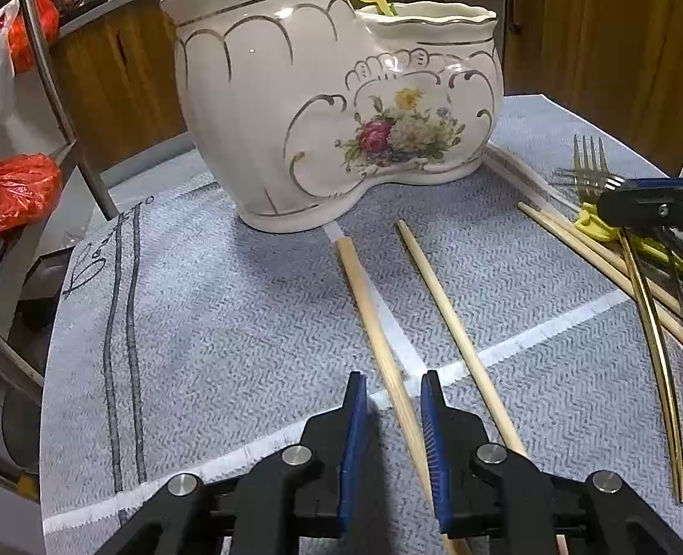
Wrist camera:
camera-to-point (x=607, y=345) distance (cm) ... 12
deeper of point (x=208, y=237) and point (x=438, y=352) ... point (x=208, y=237)
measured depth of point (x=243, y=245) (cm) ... 19
